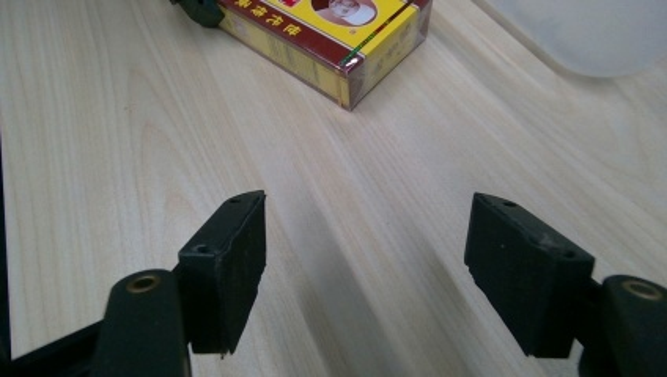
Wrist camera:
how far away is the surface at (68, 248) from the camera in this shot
About 6 inches

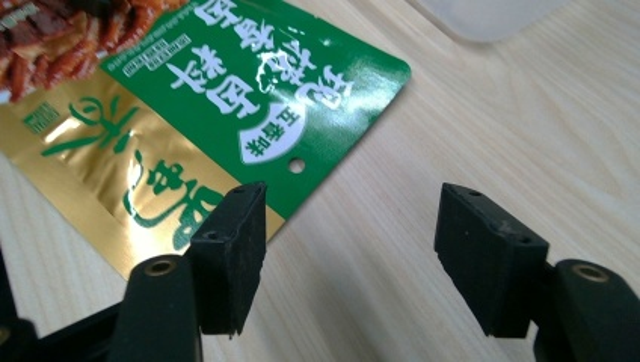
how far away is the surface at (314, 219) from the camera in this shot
About 6 inches

